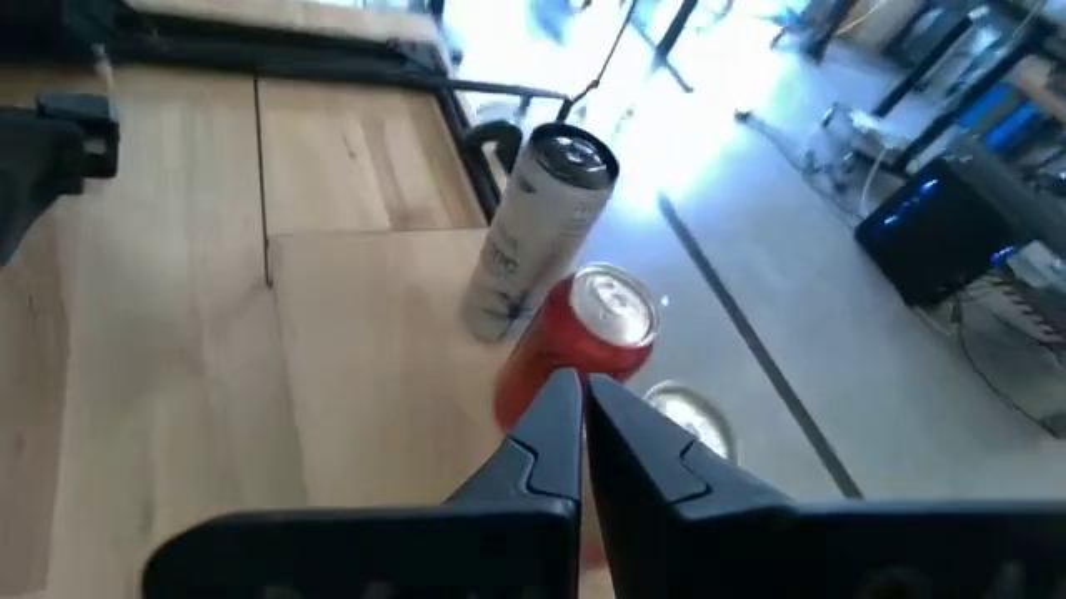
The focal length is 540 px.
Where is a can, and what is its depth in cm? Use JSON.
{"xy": [563, 173], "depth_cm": 29.1}
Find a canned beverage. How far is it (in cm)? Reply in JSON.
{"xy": [593, 326], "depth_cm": 27.4}
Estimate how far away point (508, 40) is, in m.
2.665
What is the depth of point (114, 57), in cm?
48.5
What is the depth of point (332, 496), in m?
0.298
